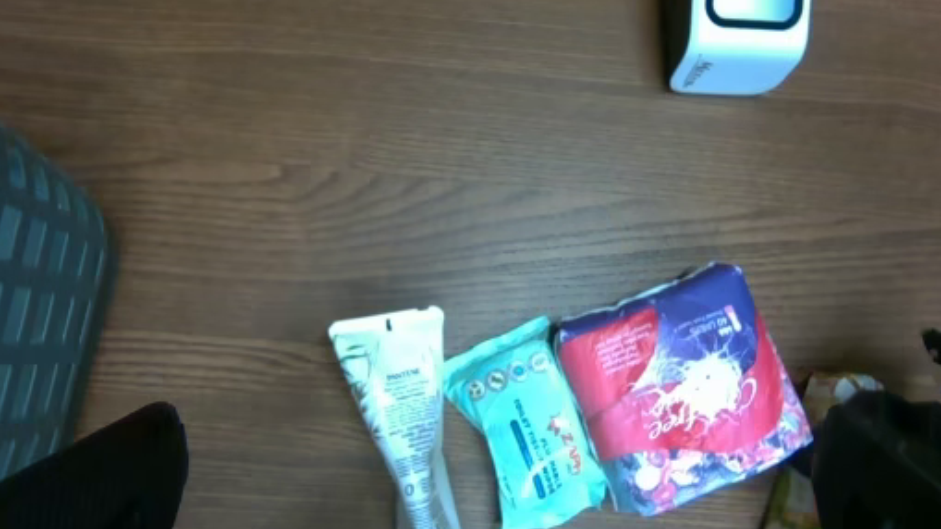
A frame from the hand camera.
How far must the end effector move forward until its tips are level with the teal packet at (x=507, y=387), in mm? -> 229mm
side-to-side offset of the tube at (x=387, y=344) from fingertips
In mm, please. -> Left 64mm
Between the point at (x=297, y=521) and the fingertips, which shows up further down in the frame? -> The point at (x=297, y=521)
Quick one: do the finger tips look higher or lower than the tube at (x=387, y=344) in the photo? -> Lower
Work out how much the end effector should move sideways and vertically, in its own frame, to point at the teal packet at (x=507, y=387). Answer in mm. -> Right 11mm, then down 190mm
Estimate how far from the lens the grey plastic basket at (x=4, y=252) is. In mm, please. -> 279mm
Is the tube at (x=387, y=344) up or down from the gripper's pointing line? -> Down
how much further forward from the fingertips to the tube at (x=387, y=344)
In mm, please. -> 232mm
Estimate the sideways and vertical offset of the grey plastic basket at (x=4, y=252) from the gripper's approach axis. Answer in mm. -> Left 228mm, then down 61mm
